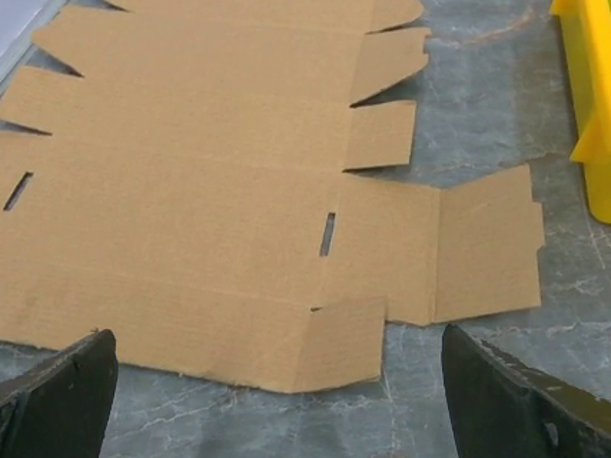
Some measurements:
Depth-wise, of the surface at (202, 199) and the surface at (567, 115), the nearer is the surface at (202, 199).
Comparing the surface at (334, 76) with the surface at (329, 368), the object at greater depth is the surface at (334, 76).
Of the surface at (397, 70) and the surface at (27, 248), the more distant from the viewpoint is the surface at (397, 70).
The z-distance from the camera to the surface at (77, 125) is 0.347 m.
